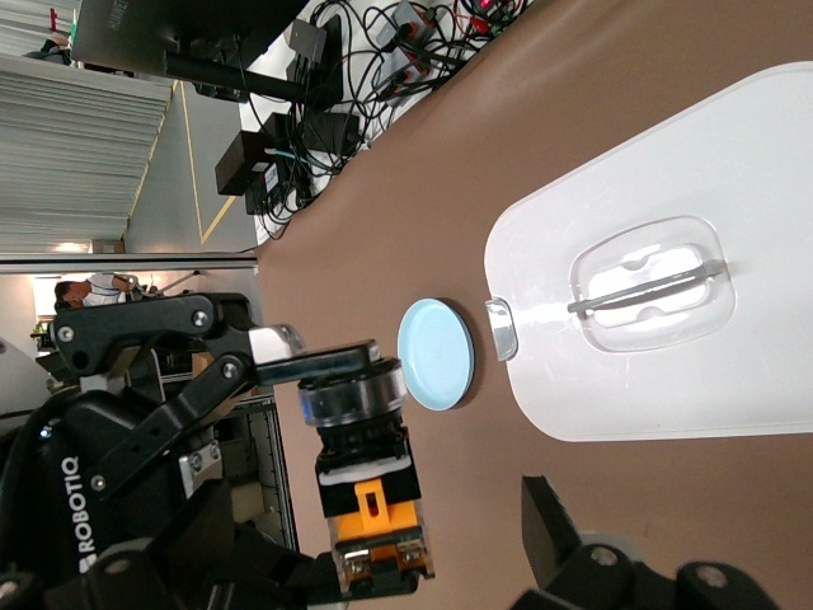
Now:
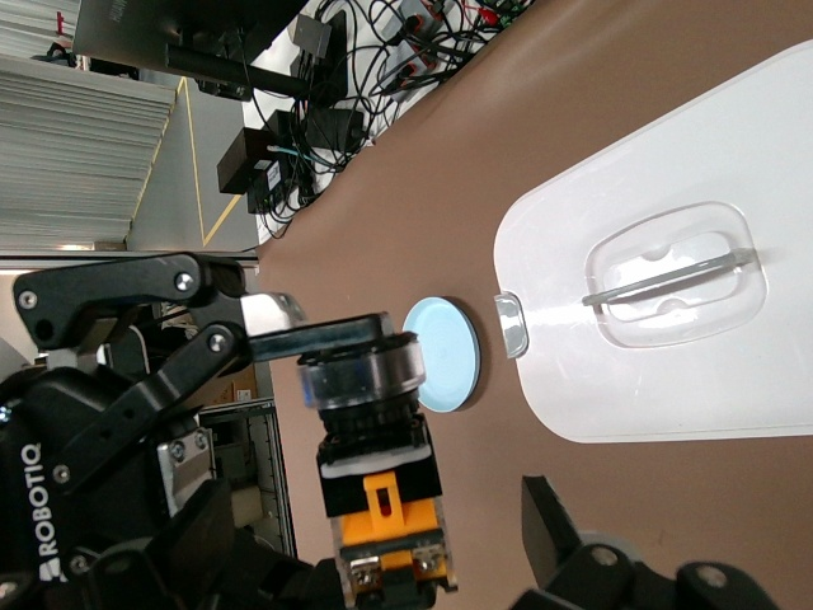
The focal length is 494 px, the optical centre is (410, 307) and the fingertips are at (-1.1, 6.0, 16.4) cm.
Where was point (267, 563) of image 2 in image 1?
[274, 556]
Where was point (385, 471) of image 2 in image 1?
[372, 479]
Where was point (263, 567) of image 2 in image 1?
[271, 559]
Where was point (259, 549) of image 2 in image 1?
[267, 546]
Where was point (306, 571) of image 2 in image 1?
[307, 563]
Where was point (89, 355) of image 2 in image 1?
[116, 378]
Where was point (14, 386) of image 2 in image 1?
[54, 407]
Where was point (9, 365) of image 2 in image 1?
[33, 378]
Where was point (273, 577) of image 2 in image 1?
[279, 568]
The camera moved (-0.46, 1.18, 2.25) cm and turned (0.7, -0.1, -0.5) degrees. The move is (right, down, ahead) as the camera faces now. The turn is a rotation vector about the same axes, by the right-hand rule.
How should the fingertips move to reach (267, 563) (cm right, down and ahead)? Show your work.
Same point in image 1: (274, 556)
Lens distortion: small
Corrected for the turn = (274, 556) rotated by (-0.7, 0.1, 0.5) degrees = (272, 562)
Disparity in x = 272 - 267 = 5 px, too small to triangulate
Depth by eye ≈ 15.5 cm
Right of the camera = (x - centre x) · depth / focal length = (267 - 410) · 15.5 / 494 = -4.5 cm
Down from the camera = (y - centre y) · depth / focal length = (563 - 307) · 15.5 / 494 = 8.0 cm
From the fingertips = (right, down, depth) - fingertips = (-4.5, 8.0, 15.5) - (-1.1, 6.0, 16.4) = (-3.4, 2.0, -0.9) cm
Would closing now pinch that exact spot? no
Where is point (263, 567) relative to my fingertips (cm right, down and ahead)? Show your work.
Same point in image 1: (271, 559)
Lens distortion: small
Corrected for the turn = (271, 559) rotated by (-0.7, 0.1, 0.5) degrees = (269, 565)
Disparity in x = 269 - 263 = 6 px, too small to triangulate
Depth by eye ≈ 15.3 cm
Right of the camera = (x - centre x) · depth / focal length = (263 - 410) · 15.3 / 494 = -4.6 cm
Down from the camera = (y - centre y) · depth / focal length = (567 - 307) · 15.3 / 494 = 8.1 cm
From the fingertips = (right, down, depth) - fingertips = (-4.6, 8.1, 15.3) - (-1.1, 6.0, 16.4) = (-3.5, 2.1, -1.1) cm
Would closing now pinch that exact spot? no
